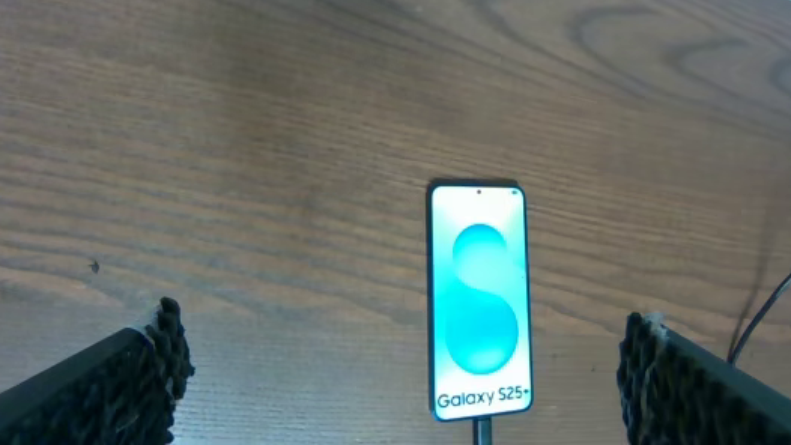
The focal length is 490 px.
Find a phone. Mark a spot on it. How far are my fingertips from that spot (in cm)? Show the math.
Where the fingertips would meet: pixel (403, 347), depth ~ 9.5 cm
Phone: pixel (480, 308), depth ~ 33.5 cm
Ahead = object depth - fingertip depth = 33.5 - 9.5 = 24.0 cm
Right of the fingertips ~ 5.0 cm
Down from the fingertips ~ 5.8 cm
Total distance = sqrt(ahead**2 + right**2 + down**2) = sqrt(24.0**2 + 5.0**2 + 5.8**2) = 25.2 cm
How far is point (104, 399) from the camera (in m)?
0.071
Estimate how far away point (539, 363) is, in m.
0.352
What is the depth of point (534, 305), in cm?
35.8
